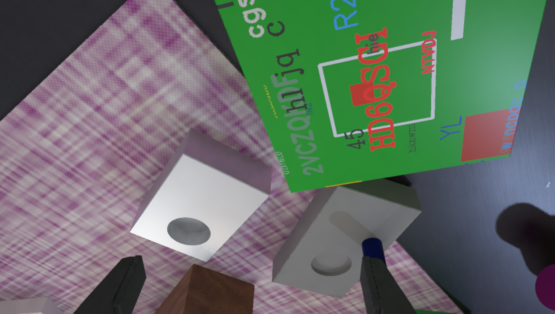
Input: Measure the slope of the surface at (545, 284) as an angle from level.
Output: around 90°
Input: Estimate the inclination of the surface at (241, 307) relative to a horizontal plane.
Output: around 90°
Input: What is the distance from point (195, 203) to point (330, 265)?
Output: around 102 mm
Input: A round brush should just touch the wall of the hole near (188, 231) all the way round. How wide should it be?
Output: around 26 mm
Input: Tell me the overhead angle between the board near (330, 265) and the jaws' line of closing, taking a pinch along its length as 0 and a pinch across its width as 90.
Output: around 68°
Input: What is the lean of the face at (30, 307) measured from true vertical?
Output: around 0°
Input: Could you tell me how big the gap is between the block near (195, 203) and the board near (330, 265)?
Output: around 32 mm
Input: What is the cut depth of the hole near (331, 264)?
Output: around 3 mm
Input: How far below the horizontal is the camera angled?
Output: around 50°
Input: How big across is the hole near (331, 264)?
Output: around 26 mm
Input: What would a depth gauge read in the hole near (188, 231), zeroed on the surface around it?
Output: around 10 mm
